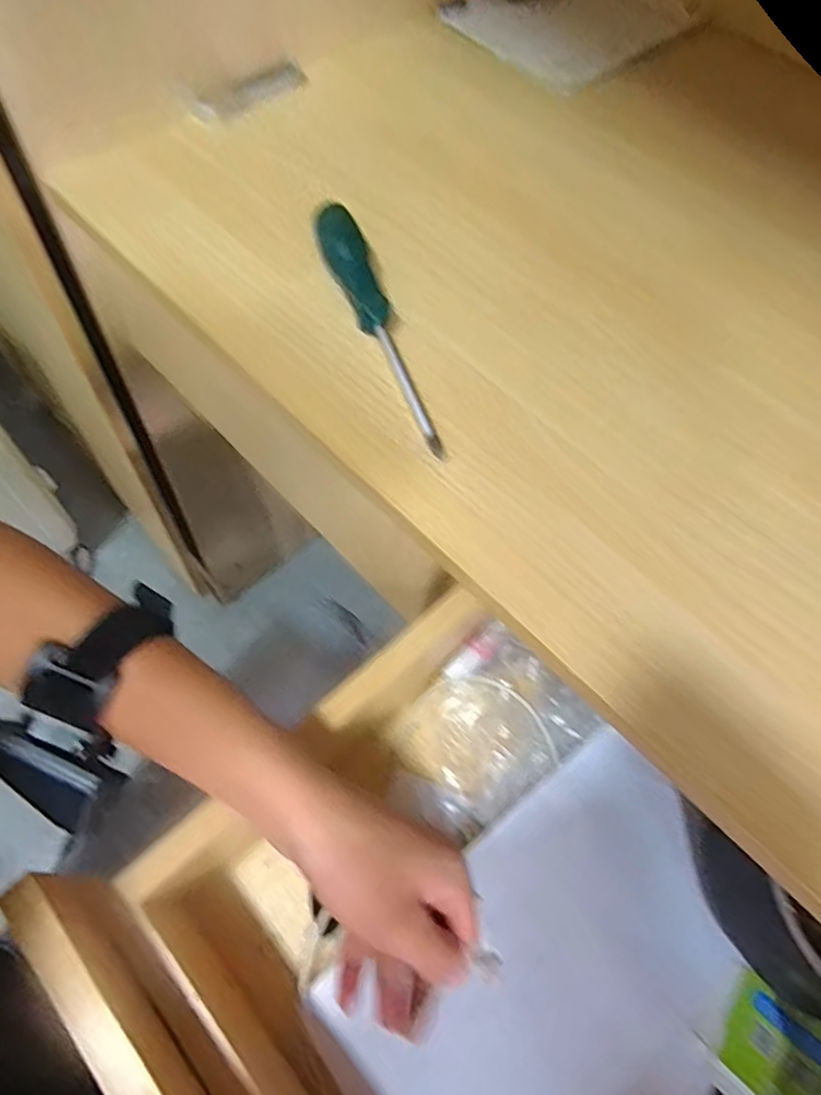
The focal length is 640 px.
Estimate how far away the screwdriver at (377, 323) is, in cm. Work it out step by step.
Edges: (322, 204), (445, 453)
True size across the view ≈ 16.7 cm
Size in pixels = √((445 − 322)² + (453 − 204)²) = 278 px
Distance from the camera = focal length × true size ÷ size in pixels = 640 × 16.7 ÷ 278 = 38.4 cm
